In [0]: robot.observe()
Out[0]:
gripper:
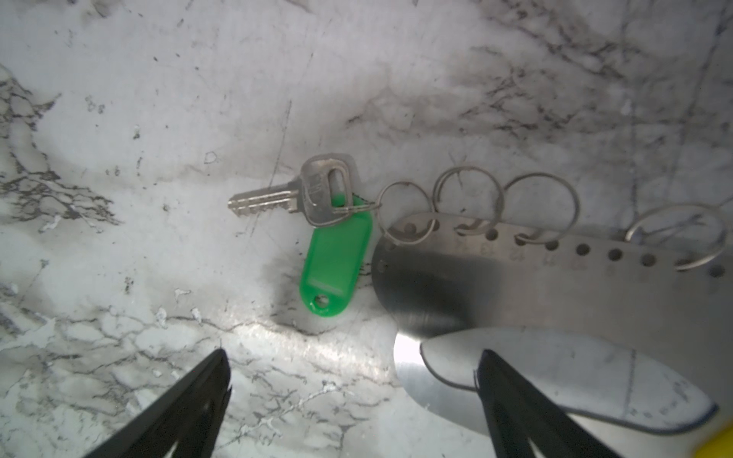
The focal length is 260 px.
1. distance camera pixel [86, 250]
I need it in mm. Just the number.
123
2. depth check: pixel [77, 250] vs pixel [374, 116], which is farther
pixel [77, 250]
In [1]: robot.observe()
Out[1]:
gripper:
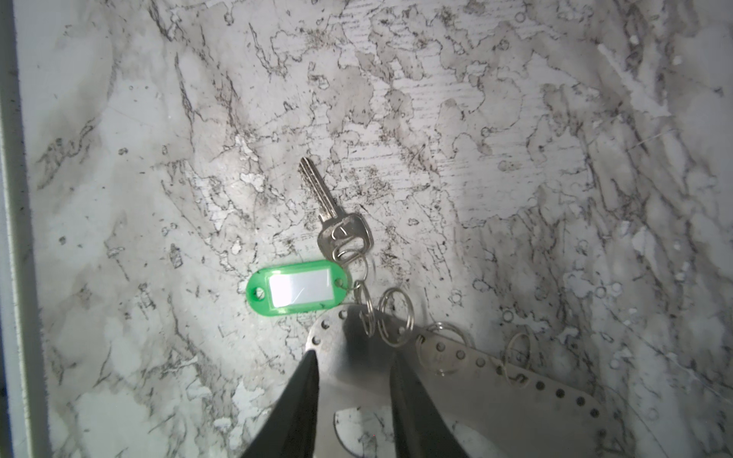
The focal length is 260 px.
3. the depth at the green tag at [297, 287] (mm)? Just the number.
122
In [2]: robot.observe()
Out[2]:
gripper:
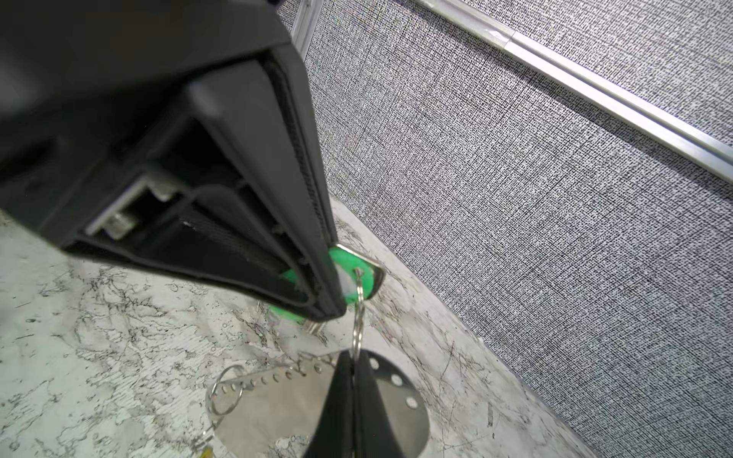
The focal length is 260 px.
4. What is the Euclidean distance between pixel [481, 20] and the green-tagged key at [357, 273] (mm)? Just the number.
590
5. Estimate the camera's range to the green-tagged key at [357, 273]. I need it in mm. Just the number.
89
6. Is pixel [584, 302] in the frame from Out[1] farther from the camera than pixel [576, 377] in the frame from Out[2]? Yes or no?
no
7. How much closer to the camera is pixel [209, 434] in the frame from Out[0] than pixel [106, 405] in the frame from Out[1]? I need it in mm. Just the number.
42
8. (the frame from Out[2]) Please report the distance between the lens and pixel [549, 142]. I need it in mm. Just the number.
487
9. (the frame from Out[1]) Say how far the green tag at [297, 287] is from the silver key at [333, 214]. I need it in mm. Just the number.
37
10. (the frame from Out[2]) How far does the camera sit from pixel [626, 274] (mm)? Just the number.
465
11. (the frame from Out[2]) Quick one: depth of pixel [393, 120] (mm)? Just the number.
646
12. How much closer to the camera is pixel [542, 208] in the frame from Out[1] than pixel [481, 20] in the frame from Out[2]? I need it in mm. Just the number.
355
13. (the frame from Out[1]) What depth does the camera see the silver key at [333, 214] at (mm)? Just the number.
126
